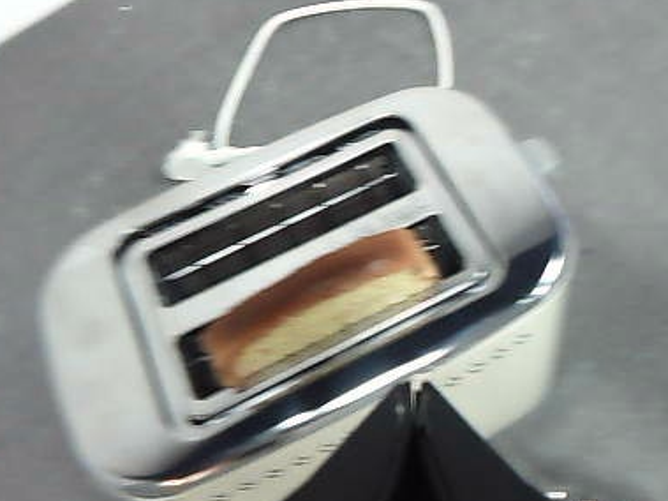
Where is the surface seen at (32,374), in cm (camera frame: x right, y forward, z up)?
(-21.6, 60.6, -9.0)

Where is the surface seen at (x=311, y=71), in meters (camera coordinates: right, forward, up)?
(-0.019, 0.690, 0.153)

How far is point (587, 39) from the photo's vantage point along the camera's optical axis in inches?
26.03

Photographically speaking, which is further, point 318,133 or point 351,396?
point 318,133

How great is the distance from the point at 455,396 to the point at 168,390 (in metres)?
0.14

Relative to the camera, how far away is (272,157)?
0.43 meters

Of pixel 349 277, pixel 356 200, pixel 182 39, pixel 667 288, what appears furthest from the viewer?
pixel 182 39

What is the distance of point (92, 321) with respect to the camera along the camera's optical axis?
392 millimetres

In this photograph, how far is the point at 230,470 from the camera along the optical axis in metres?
0.35

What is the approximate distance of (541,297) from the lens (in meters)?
0.36

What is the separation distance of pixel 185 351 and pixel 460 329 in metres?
0.13

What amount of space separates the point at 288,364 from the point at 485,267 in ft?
0.33

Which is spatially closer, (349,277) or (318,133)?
(349,277)

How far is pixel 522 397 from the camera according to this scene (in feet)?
1.52

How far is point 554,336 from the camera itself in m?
0.42

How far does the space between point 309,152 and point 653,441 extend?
0.28 meters

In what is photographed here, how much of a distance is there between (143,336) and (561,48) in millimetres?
447

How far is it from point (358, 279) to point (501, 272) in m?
0.07

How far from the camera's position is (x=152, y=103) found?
0.71 m

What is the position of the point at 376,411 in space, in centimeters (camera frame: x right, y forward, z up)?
(0.6, 11.8, -2.4)

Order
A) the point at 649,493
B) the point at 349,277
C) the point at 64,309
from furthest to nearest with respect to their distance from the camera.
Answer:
1. the point at 649,493
2. the point at 64,309
3. the point at 349,277

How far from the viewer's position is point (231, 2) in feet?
2.48

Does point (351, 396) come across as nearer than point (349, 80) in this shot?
Yes
